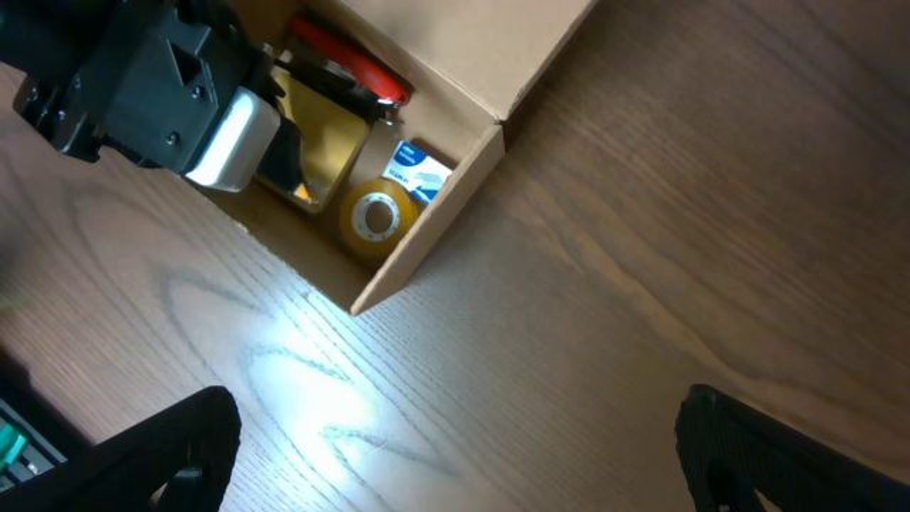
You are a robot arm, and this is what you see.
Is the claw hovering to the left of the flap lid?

yes

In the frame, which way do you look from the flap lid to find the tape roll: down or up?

down

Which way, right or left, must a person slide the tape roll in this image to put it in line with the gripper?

right

